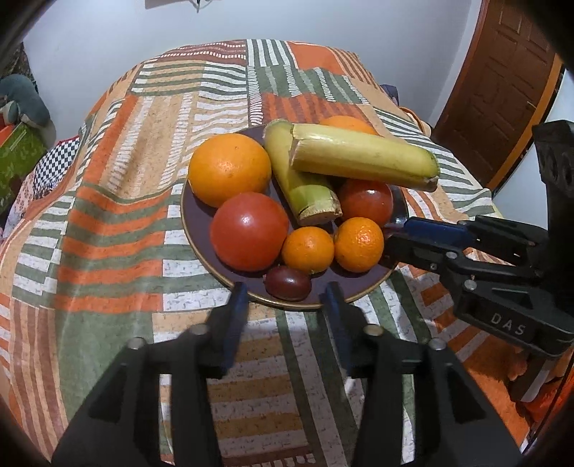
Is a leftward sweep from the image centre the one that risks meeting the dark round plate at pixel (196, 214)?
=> yes
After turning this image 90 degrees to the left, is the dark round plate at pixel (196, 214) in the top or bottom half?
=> bottom
